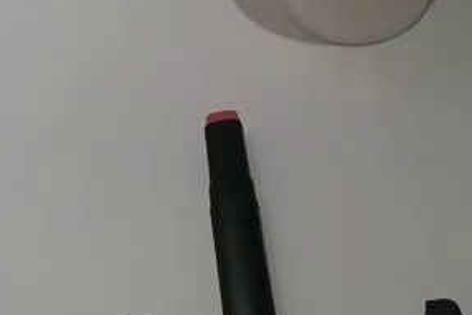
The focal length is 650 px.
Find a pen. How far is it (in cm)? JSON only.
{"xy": [238, 259], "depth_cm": 18.6}
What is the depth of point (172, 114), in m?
0.239
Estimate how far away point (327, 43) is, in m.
0.255
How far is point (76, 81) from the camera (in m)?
0.252
